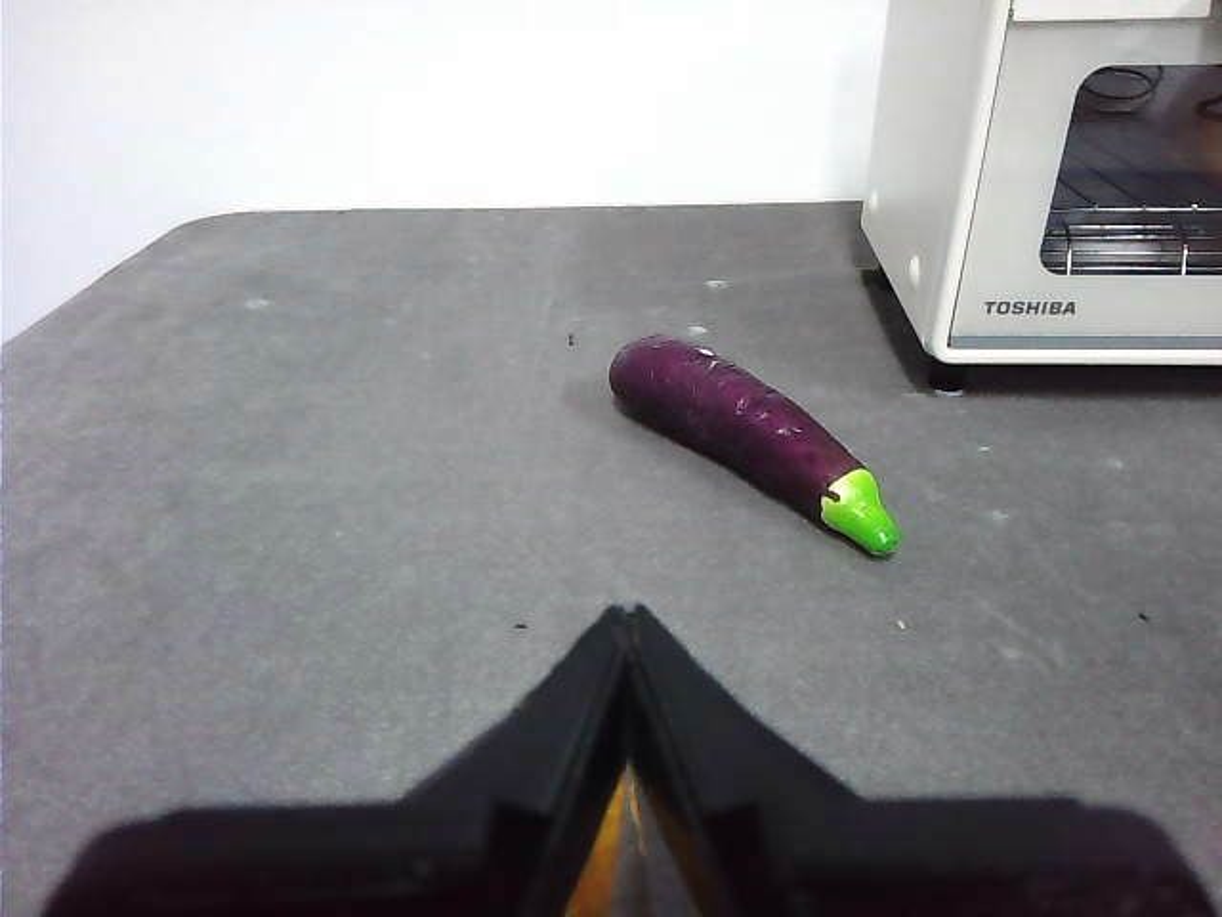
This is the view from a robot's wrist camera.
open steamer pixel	not in frame
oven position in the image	955,191
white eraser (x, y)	white eraser not found
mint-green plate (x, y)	not in frame
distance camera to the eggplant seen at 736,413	36.6 centimeters
